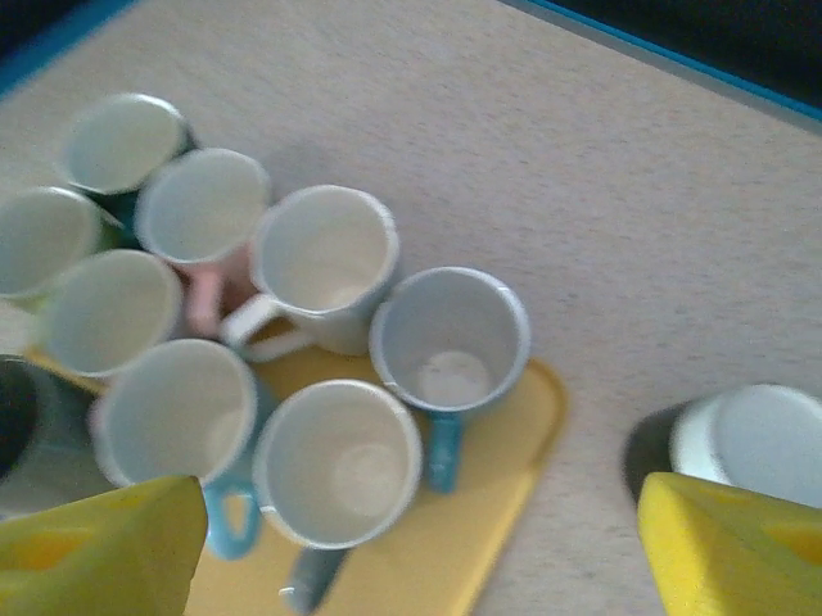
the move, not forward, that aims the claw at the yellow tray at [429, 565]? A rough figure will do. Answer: The move is 8 millimetres right and 209 millimetres down.
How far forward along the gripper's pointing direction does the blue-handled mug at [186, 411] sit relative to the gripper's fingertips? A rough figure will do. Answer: About 187 millimetres.
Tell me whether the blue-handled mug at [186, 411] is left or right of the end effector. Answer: Confirmed: left.
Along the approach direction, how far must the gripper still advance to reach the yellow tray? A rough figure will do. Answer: That'd be 143 millimetres.
